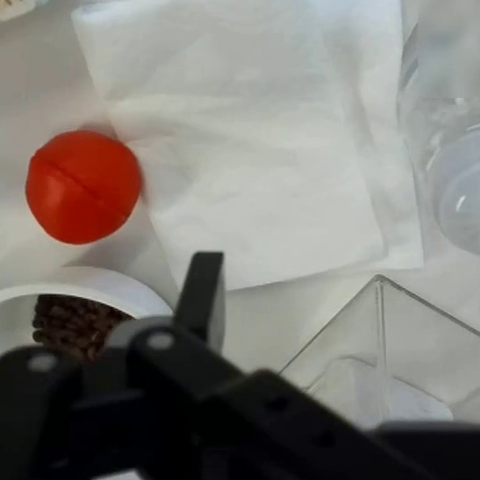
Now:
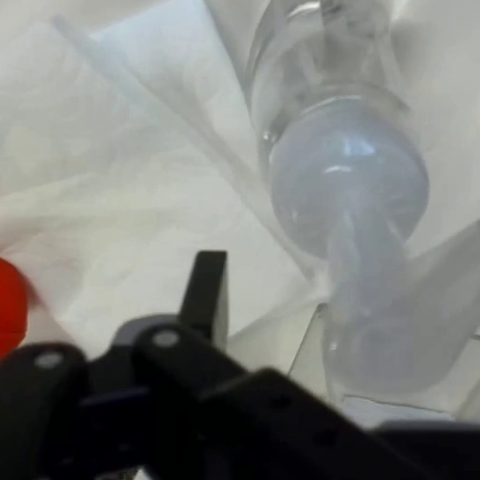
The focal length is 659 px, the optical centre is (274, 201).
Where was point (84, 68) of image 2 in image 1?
[292, 10]
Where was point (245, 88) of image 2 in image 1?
[401, 69]
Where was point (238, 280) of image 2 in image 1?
[326, 231]
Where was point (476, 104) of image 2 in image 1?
out of view
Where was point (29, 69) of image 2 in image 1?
out of view
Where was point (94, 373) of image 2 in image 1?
on the gripper
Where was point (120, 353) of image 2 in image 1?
on the gripper
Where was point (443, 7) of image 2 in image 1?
out of view
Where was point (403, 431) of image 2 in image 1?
on the gripper
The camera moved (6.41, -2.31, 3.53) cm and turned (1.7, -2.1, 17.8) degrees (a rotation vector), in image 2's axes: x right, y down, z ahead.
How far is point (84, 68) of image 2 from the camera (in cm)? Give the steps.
In image 1: (292, 10)
Lens distortion: small
Without the rotation = (292, 10) rotated by (-1.7, 2.1, -17.8) degrees = (260, 31)
Shift in x = 260 - 84 = 176 px
Pixels from centre = 260 - 274 = -14 px
Depth = (focal length * move right - pixels from centre * move ahead) / shift = (659 * 6.41 - (-14) * 3.53) / 176 = (4224.19 - (-49.42)) / 176 = 4273.61 / 176 = 24.3 cm
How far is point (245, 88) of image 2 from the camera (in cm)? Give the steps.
In image 1: (401, 69)
Lens distortion: small
Without the rotation = (401, 69) rotated by (-1.7, 2.1, -17.8) degrees = (381, 52)
Shift in x = 381 - 245 = 136 px
Pixels from centre = 381 - 274 = 107 px
Depth = (focal length * move right - pixels from centre * move ahead) / shift = (659 * 6.41 - 107 * 3.53) / 136 = (4224.19 - 377.71) / 136 = 3846.48 / 136 = 28.3 cm
